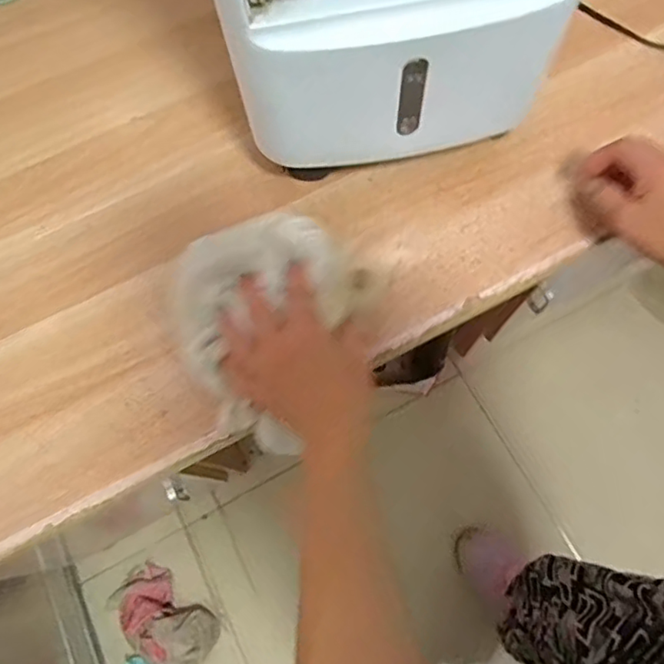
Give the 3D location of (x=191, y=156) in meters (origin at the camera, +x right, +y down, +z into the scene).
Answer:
(-0.131, -0.164, 0.525)

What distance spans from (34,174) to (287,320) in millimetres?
294

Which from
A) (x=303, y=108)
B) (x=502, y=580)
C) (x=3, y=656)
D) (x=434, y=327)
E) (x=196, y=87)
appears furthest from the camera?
(x=502, y=580)

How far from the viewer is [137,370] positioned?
47.1cm

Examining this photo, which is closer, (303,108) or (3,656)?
(303,108)

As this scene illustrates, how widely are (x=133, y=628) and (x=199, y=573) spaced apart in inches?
5.32

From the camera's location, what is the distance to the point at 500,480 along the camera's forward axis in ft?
3.611

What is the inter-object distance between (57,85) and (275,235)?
12.26 inches

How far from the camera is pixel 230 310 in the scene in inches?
18.14

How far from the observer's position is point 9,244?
1.669ft

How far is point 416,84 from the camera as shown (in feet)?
1.245

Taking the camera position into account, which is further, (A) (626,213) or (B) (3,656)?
(B) (3,656)

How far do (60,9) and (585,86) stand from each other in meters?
0.542

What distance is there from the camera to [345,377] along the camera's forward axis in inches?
15.28

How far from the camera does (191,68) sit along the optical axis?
54.7 cm

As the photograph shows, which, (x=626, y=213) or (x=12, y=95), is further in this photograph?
(x=12, y=95)

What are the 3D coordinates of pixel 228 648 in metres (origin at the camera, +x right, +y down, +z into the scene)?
(-0.181, 0.548, 1.060)

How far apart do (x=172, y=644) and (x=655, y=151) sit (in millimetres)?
1025

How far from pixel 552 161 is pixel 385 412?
70.3cm

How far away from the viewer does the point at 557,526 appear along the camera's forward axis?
109.6 centimetres

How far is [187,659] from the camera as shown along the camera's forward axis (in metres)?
1.029

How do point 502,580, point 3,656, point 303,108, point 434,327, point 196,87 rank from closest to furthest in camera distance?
point 303,108 → point 434,327 → point 196,87 → point 3,656 → point 502,580

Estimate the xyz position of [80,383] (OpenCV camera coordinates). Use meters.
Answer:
(-0.205, 0.041, 0.472)
